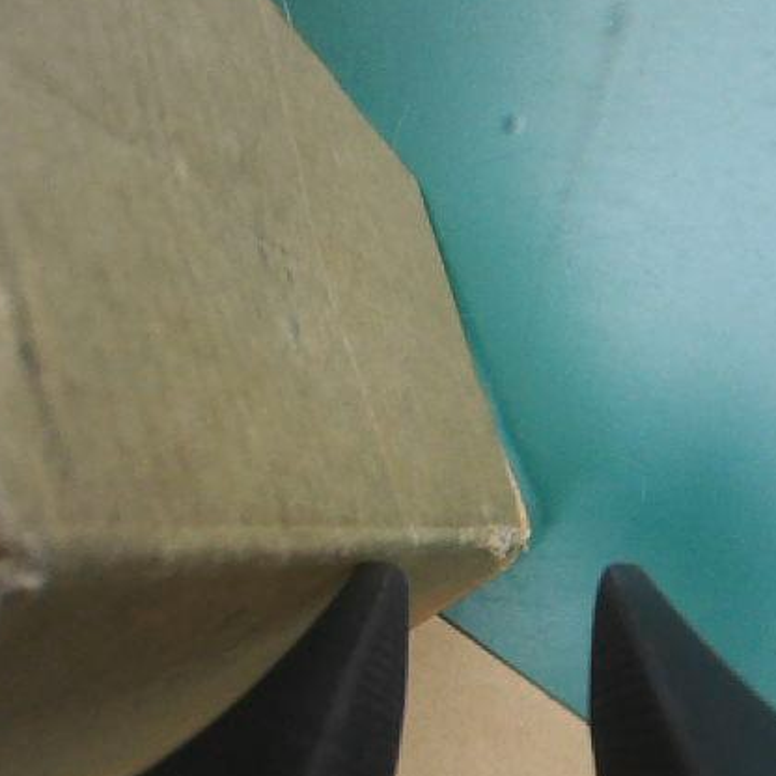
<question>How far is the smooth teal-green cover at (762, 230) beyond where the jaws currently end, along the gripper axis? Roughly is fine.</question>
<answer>13 centimetres</answer>
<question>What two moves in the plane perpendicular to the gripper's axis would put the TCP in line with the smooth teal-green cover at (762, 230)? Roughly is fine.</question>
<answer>right 7 centimetres and up 3 centimetres</answer>
